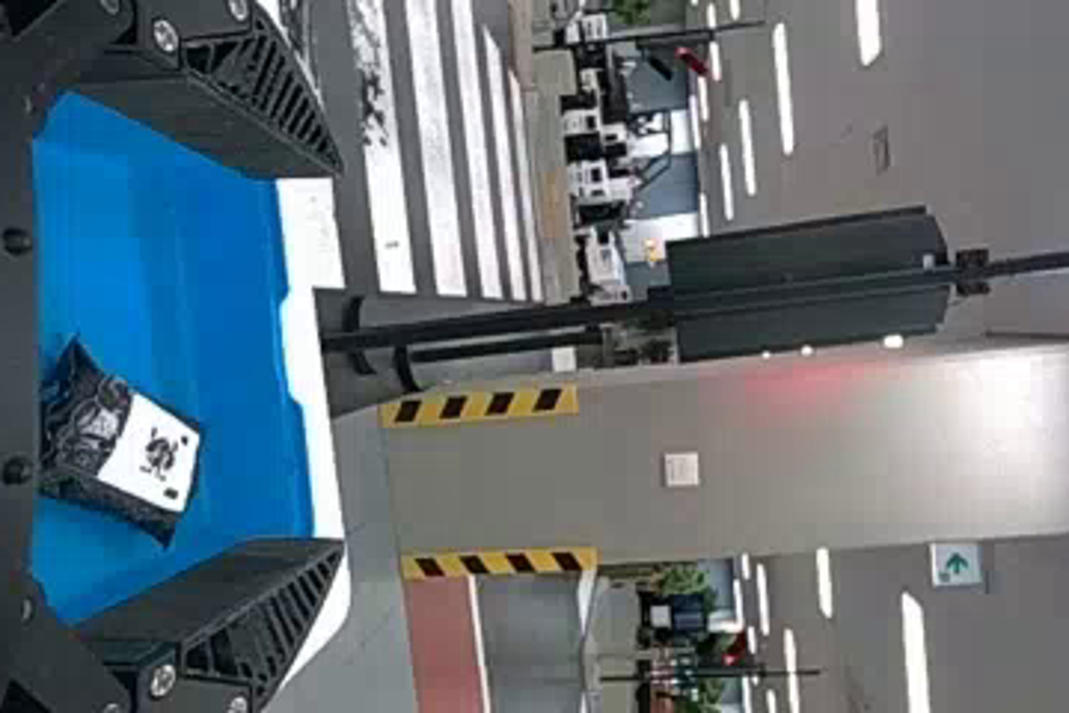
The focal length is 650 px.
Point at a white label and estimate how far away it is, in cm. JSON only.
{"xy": [149, 467], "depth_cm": 39.2}
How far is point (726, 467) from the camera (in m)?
2.434
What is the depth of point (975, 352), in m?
2.333
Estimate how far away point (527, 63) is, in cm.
657.5
